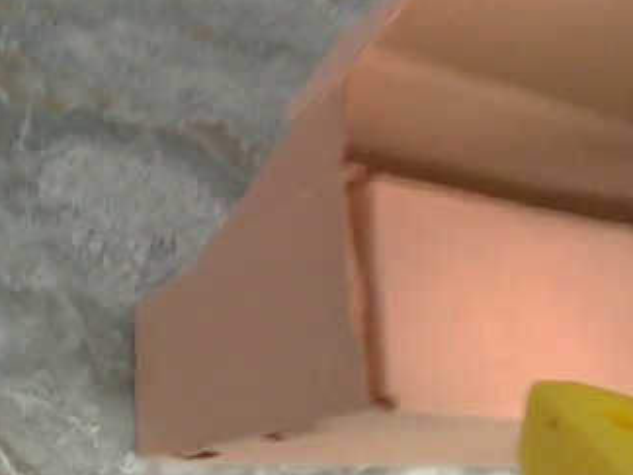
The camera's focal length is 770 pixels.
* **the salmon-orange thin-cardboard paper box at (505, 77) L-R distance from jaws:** Right: 5.4 cm.
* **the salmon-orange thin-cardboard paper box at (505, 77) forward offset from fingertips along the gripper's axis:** 8.2 cm.
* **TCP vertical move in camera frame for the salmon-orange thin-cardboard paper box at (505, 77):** Up.
